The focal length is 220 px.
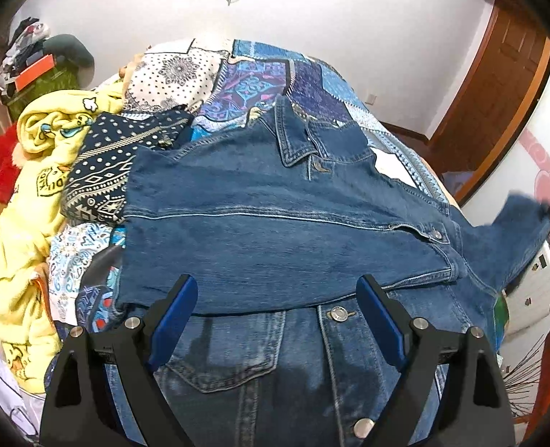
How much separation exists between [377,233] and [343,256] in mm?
68

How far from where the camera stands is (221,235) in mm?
214

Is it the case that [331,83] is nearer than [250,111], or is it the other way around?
[250,111]

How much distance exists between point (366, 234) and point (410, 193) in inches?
6.77

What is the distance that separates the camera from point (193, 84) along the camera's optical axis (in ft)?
1.473

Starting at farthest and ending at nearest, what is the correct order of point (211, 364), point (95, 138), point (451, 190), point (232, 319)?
point (451, 190) → point (95, 138) → point (232, 319) → point (211, 364)

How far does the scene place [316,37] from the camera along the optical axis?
1057 millimetres

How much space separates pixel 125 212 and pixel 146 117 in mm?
309

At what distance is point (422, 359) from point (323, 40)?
5.402 feet

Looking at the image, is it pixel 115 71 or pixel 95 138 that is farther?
pixel 115 71

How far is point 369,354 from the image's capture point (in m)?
0.142

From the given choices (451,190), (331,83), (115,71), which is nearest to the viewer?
(331,83)

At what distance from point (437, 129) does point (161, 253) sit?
248.1 centimetres

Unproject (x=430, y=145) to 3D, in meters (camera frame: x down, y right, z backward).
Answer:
(-0.801, 1.611, -1.777)

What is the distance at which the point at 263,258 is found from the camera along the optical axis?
20.5 centimetres

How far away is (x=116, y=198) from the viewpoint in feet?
0.833

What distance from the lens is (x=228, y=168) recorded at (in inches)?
10.85

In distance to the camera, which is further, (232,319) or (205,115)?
(205,115)

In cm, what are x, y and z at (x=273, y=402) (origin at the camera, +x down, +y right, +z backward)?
(12.5, -0.1, -11.8)

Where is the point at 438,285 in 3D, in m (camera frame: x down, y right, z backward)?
(0.080, 0.206, -0.217)

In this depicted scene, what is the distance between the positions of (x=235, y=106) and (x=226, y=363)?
1.510 feet

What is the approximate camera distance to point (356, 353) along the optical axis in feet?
0.471

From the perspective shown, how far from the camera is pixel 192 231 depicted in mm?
214
